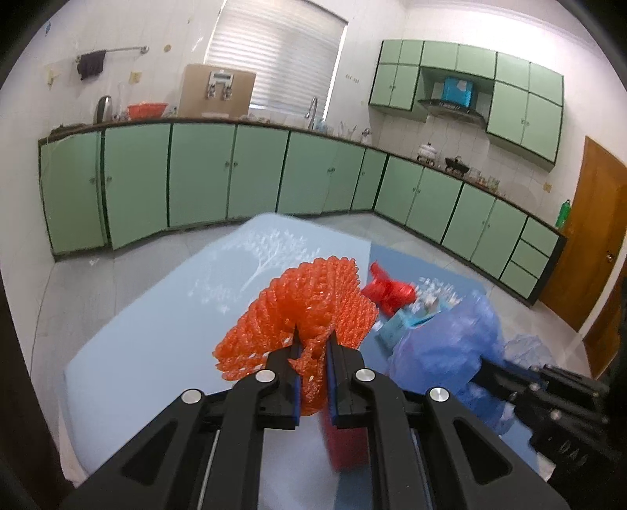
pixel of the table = 149,353
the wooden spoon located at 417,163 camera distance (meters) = Not in view
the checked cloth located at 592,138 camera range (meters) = No checked cloth visible
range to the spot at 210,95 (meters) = 1.2
